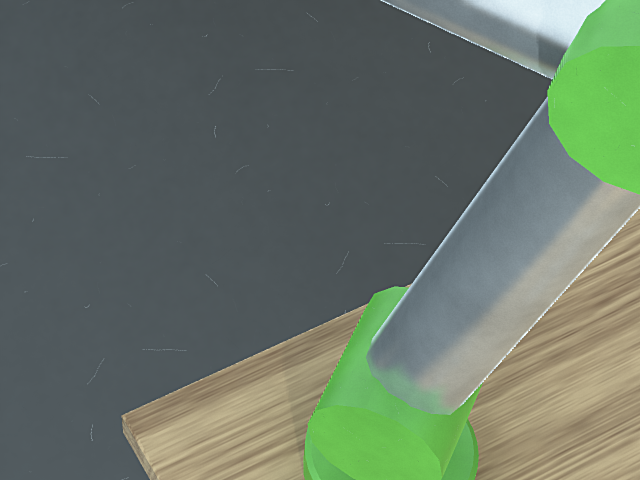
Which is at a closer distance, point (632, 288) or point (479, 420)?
point (479, 420)

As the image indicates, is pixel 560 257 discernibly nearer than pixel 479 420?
Yes

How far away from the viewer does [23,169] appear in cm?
237.9

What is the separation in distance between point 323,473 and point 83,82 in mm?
1481

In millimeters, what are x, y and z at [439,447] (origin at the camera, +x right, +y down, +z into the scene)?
(78, 135, 1024)

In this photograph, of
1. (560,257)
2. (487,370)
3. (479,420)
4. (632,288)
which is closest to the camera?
(560,257)

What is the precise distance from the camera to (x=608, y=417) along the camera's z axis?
3.952 feet

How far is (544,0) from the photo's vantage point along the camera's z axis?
74.3 centimetres

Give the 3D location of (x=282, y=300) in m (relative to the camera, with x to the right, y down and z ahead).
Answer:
(-0.054, 0.087, 2.258)

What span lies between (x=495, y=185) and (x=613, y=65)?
16.5cm

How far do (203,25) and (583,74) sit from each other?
6.272ft

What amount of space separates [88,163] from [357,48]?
1.614ft

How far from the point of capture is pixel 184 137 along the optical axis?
2434mm

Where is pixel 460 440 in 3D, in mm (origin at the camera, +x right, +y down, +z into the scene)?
(103, 146, 1145)

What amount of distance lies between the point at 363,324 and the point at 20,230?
1.321 meters

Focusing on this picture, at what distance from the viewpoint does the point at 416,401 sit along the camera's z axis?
39.76 inches

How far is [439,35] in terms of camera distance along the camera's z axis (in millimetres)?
2597

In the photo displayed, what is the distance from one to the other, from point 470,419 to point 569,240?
0.387 m

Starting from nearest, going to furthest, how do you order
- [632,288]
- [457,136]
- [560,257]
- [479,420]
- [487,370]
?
[560,257], [487,370], [479,420], [632,288], [457,136]

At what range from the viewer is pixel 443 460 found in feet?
3.385

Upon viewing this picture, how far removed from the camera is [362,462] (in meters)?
1.065

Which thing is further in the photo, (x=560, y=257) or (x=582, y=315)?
(x=582, y=315)

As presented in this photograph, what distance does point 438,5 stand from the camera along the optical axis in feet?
2.545
